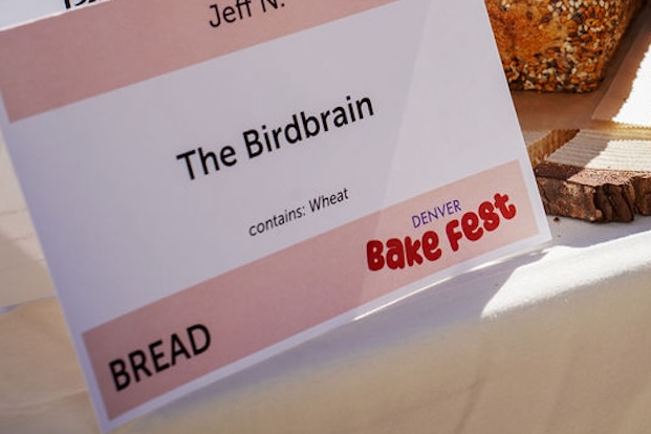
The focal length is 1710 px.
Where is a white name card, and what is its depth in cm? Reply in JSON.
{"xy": [262, 151], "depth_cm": 51.0}
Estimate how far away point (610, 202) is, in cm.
57.8
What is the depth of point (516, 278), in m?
0.554
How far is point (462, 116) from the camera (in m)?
0.541
